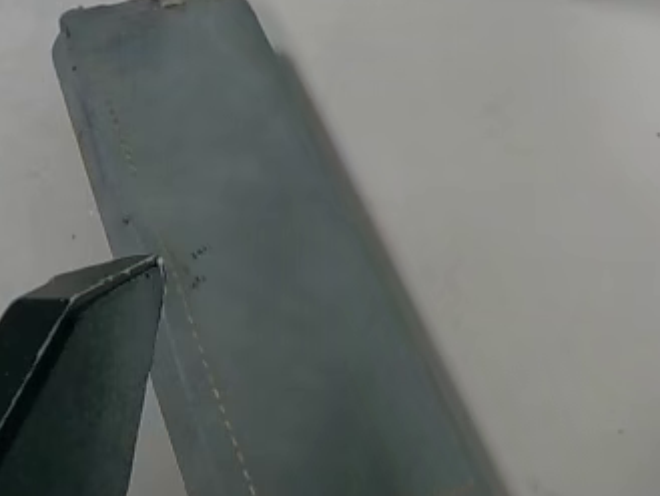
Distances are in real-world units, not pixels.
The straight-line distance between pixel 9,324 and pixel 327,300 is 11.4 cm.
From where the picture was taken, pixel 133,47 is about 21.1 cm away.
Relative to the camera, pixel 656,243 is deeper than pixel 9,324 by 15.6 cm.
The distance of pixel 394,141 from pixel 418,254 is about 3.9 cm.
In the real scene, pixel 656,243 and pixel 115,177 are separated by 15.4 cm, point to point.
Pixel 394,141 has a depth from the camera of 23.9 cm.
